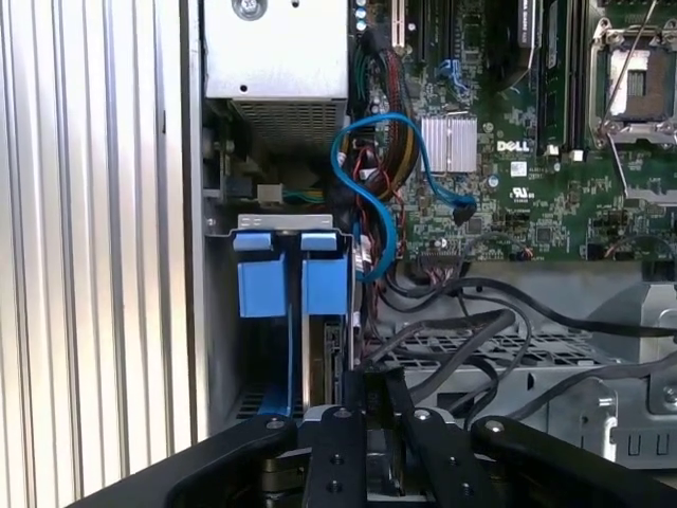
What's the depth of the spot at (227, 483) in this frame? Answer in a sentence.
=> Along the camera's viewing axis, the spot at (227, 483) is 8.9 cm out.
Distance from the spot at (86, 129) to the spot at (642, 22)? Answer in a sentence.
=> In the real scene, the spot at (642, 22) and the spot at (86, 129) are separated by 45.4 cm, point to point.
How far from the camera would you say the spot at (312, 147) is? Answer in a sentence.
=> Along the camera's viewing axis, the spot at (312, 147) is 28.6 cm out.
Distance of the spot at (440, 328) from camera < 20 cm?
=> no
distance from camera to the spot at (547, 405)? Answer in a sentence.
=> The distance between the lens and the spot at (547, 405) is 26.2 cm.
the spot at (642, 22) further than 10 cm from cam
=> yes
